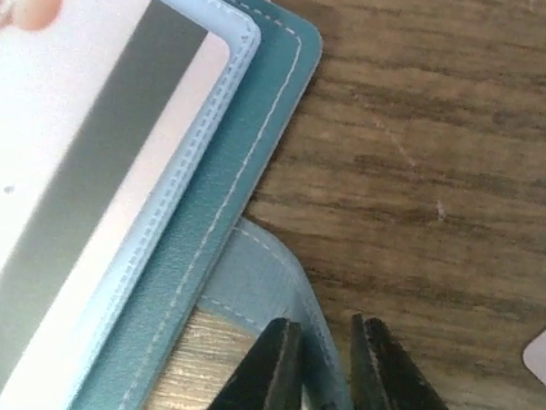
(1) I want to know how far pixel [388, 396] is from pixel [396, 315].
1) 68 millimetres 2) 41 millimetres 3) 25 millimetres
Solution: 2)
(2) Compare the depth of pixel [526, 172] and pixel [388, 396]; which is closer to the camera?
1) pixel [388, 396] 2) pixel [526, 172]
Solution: 1)
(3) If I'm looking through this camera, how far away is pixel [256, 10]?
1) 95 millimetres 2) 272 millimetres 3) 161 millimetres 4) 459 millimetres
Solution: 1)
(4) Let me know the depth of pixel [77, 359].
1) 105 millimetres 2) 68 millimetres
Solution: 1)
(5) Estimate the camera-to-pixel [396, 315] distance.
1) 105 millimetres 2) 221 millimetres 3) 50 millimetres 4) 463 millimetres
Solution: 1)
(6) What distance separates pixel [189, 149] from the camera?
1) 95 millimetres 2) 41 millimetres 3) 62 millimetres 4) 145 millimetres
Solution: 1)
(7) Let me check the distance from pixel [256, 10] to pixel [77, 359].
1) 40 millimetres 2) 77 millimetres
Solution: 2)
